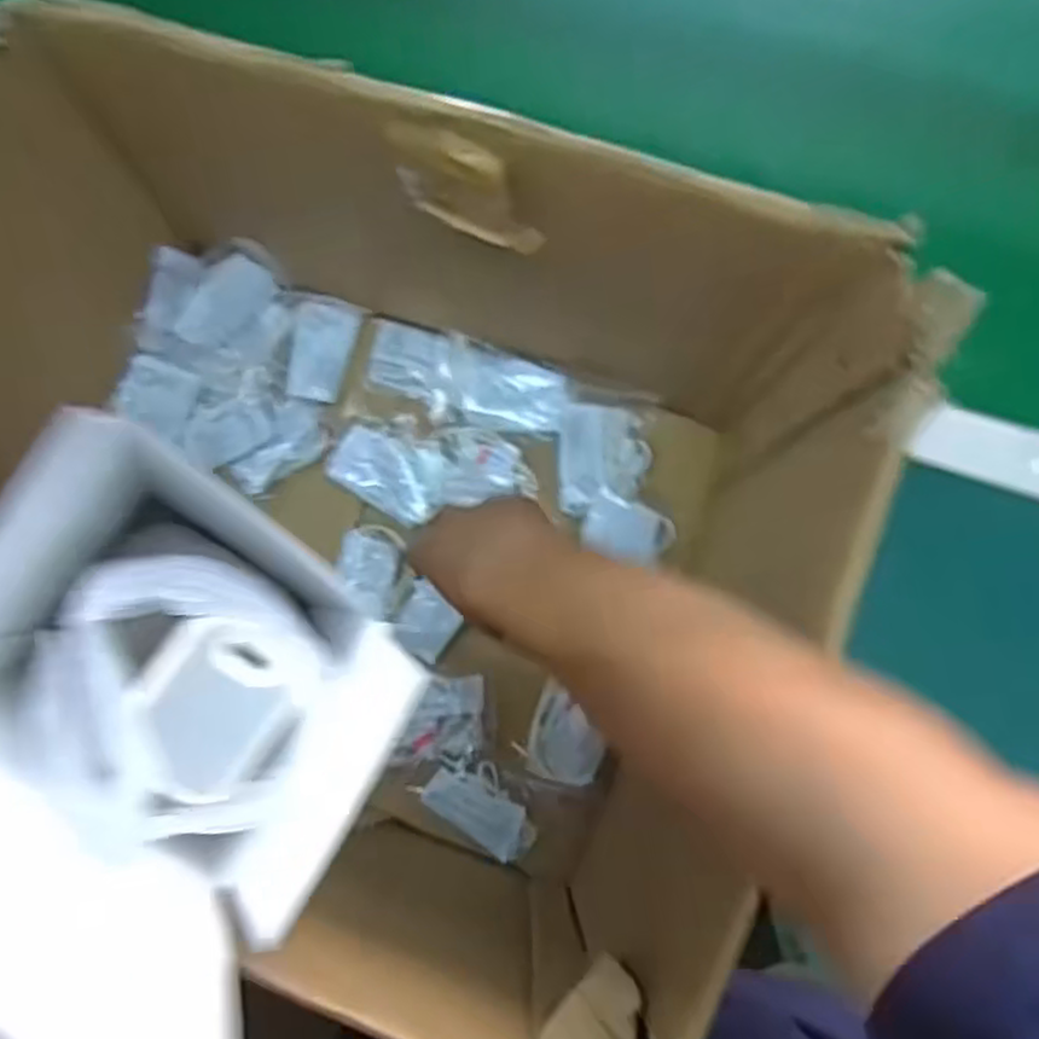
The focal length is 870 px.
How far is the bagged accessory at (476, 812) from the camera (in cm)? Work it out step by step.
Opposite edges: (436, 768), (529, 849)
True span ≈ 8.3 cm
Span in pixels = √((529 − 436)² + (849 − 768)²) = 123 px
Distance = focal length × true span / span in pixels = 870 × 8.3 / 123 = 58.7 cm
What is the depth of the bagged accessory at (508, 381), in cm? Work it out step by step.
Opposite edges: (447, 358), (570, 400)
True span ≈ 9.0 cm
Span in pixels = √((570 − 447)² + (400 − 358)²) = 130 px
Distance = focal length × true span / span in pixels = 870 × 9.0 / 130 = 60.2 cm
